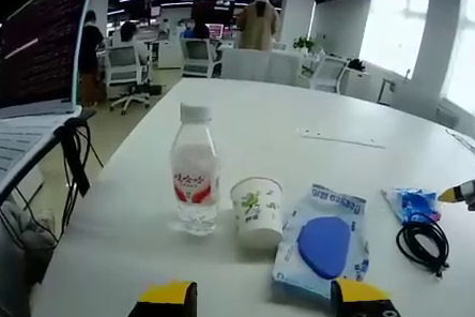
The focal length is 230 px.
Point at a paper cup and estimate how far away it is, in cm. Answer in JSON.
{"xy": [256, 196], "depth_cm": 28.2}
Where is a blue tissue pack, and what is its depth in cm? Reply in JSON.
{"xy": [323, 247], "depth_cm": 29.0}
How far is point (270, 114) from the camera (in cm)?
69.2
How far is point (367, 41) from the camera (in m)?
3.577
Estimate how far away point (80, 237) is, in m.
0.242
